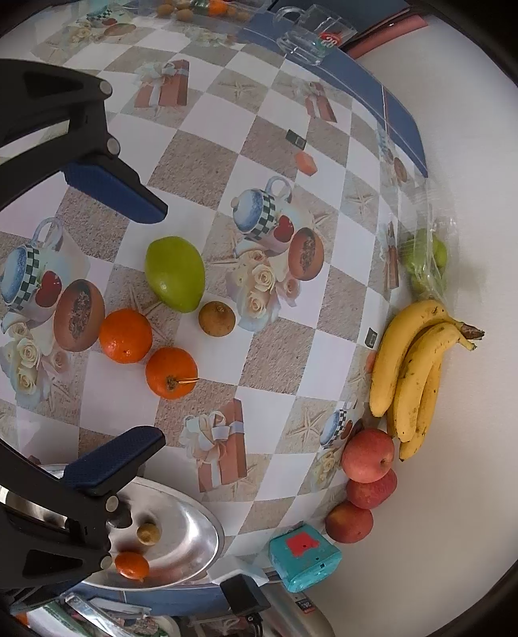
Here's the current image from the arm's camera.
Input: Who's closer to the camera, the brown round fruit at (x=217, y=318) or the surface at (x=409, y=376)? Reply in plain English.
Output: Of the brown round fruit at (x=217, y=318) and the surface at (x=409, y=376), nearest the camera position is the brown round fruit at (x=217, y=318).
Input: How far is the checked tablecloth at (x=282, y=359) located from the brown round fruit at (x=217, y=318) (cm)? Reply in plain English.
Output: The real-world distance between the checked tablecloth at (x=282, y=359) and the brown round fruit at (x=217, y=318) is approximately 7.9 cm.
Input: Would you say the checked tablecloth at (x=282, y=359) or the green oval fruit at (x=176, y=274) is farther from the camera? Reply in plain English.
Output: Between the checked tablecloth at (x=282, y=359) and the green oval fruit at (x=176, y=274), the greater distance from the camera belongs to the checked tablecloth.
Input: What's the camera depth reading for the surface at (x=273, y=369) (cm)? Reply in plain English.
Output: The z-distance from the camera to the surface at (x=273, y=369) is 21.3 cm.
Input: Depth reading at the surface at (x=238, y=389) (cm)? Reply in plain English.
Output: The distance between the lens and the surface at (x=238, y=389) is 20.3 cm.
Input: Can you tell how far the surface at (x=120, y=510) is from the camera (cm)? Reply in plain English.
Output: The distance from the camera to the surface at (x=120, y=510) comes out to 15.5 cm.
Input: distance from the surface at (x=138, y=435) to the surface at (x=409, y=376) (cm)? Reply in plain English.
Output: Measured in 3D, the distance from the surface at (x=138, y=435) to the surface at (x=409, y=376) is 27.7 cm.
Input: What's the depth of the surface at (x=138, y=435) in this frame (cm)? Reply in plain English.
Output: The surface at (x=138, y=435) lies at roughly 9.7 cm from the camera.
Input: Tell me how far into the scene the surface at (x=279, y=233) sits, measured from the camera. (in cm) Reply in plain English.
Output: The estimated depth of the surface at (x=279, y=233) from the camera is 20.7 cm.
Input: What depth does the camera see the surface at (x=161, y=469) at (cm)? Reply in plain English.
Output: From where the picture was taken, the surface at (x=161, y=469) is about 18.2 cm away.
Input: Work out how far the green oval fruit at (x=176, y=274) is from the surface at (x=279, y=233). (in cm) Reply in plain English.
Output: A string stretched from the green oval fruit at (x=176, y=274) to the surface at (x=279, y=233) would measure 10.9 cm.
